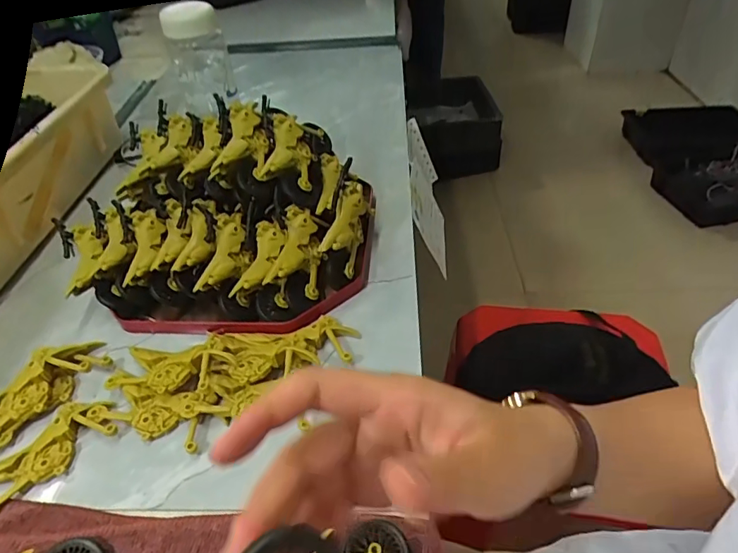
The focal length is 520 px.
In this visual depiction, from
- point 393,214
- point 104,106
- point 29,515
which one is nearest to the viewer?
point 29,515

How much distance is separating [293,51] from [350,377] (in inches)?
30.53

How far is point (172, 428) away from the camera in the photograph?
36.5cm

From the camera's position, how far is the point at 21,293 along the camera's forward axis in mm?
474

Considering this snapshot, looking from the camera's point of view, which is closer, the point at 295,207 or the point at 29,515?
the point at 29,515

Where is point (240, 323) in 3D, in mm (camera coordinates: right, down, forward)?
(-104, 38, 420)

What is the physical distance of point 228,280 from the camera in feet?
1.417

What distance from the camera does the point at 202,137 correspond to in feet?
1.663

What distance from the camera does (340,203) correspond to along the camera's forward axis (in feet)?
1.519

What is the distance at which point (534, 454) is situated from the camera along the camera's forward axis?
0.200 meters

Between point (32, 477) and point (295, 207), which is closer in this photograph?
point (32, 477)

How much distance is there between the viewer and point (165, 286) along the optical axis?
1.440 feet

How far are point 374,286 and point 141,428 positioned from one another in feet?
0.707

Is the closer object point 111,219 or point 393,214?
point 111,219

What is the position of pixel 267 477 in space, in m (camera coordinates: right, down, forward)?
(-0.036, 0.072, 0.184)

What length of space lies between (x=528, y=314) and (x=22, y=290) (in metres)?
0.661

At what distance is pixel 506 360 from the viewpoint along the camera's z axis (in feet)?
2.183

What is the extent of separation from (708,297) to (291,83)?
1400 millimetres

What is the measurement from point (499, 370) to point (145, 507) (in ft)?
1.501

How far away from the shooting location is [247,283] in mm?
416

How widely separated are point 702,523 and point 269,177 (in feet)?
1.291

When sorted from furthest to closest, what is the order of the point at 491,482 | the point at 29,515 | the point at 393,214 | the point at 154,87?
the point at 154,87, the point at 393,214, the point at 29,515, the point at 491,482

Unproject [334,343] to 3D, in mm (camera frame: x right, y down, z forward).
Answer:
(-27, 53, 408)
